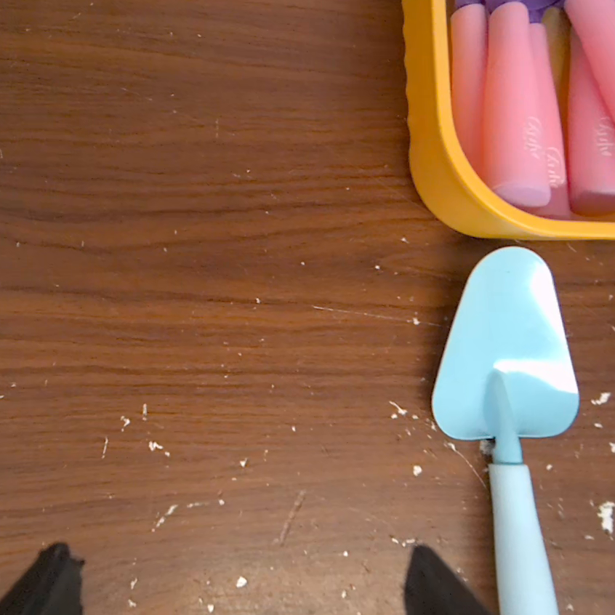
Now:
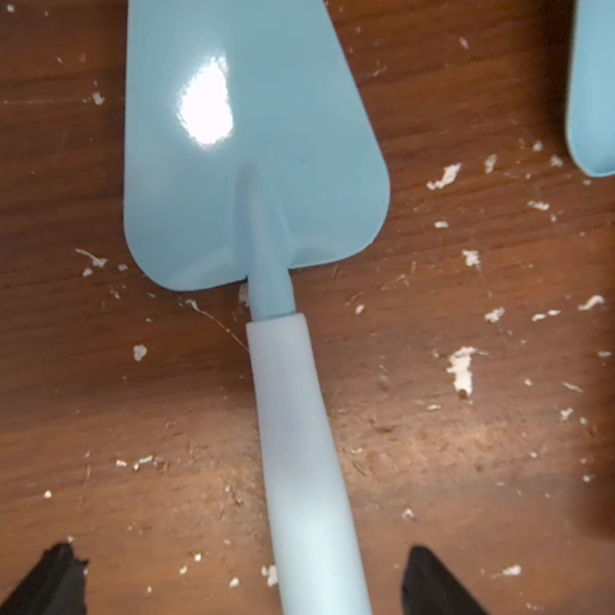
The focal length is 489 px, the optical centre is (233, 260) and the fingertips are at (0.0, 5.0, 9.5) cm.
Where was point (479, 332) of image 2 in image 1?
out of view
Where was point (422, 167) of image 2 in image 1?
[589, 391]
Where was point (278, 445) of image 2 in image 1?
[511, 542]
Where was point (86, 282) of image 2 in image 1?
[392, 422]
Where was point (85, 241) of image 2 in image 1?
[395, 398]
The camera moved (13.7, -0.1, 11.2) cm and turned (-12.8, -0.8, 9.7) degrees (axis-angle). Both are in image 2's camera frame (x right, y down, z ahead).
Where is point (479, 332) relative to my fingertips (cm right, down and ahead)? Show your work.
Match in image 1: out of view, so can't triangulate
Estimated depth ≈ 15.1 cm
Right of the camera = (x - centre x) * depth / focal length = (479 - 233) * 15.1 / 489 = 7.6 cm
Down from the camera = (y - centre y) * depth / focal length = (332 - 260) * 15.1 / 489 = 2.2 cm
Offset = (right, down, depth) - fingertips = (7.6, 2.2, 15.1) - (0.0, 5.0, 9.5) = (7.6, -2.8, 5.6) cm
If I closed now, would that point be between the fingertips? no
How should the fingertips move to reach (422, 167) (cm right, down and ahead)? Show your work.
Match in image 1: (589, 391)
Lens distortion: small
With the camera's turn undone = (589, 391) rotated by (12.8, 0.8, -9.7) degrees = (600, 219)
Shift in x = 600 - 422 = 178 px
Pixels from centre = 600 - 233 = 367 px
Depth = (focal length * move right - pixels from centre * move ahead) / shift = (489 * 13.7 - 367 * 11.2) / 178 = (6699.3 - 4110.4) / 178 = 2588.9 / 178 = 14.5 cm
Right of the camera ≈ 5.7 cm
Down from the camera ≈ -2.6 cm
Offset = (right, down, depth) - fingertips = (5.7, -2.6, 14.5) - (0.0, 5.0, 9.5) = (5.7, -7.6, 5.0) cm
If I closed now, would that point be between the fingertips? no
